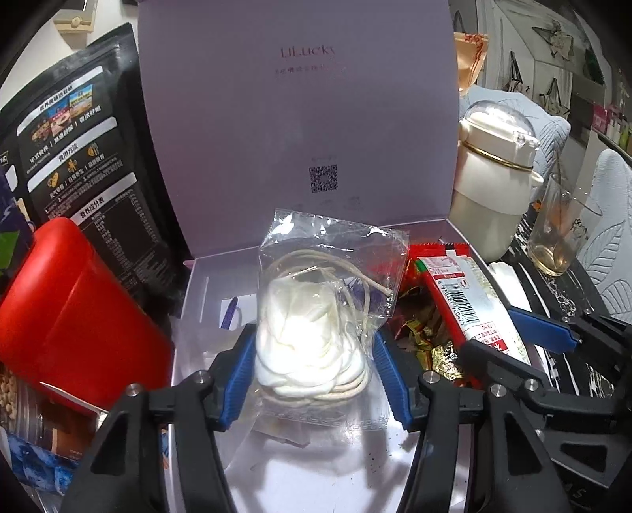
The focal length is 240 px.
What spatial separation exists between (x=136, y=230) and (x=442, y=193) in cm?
25.1

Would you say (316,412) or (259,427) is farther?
(259,427)

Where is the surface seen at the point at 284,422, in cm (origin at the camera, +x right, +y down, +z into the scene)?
(-2.1, 10.4, 13.7)

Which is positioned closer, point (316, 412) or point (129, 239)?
point (316, 412)

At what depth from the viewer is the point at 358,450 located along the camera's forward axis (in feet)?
0.403

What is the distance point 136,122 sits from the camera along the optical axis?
0.118m

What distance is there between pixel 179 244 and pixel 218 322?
0.082m

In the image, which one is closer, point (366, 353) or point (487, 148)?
point (366, 353)

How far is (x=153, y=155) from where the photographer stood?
0.143 m

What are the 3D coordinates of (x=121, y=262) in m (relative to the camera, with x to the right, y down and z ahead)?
(-0.153, -0.004, 0.148)

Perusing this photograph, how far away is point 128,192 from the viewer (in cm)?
13.7

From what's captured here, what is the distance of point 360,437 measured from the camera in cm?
12.9

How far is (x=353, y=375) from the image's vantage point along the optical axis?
9.3 cm

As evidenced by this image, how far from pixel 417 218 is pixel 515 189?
0.100 m

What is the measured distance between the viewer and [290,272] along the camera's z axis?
0.120 m

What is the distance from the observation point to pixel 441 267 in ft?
0.472

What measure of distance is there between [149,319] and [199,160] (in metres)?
0.119

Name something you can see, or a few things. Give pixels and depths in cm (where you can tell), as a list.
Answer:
- black pouch [87,158]
- red canister [75,311]
- open lilac box [198,276]: 17.3 cm
- box lid [296,118]: 13.0 cm
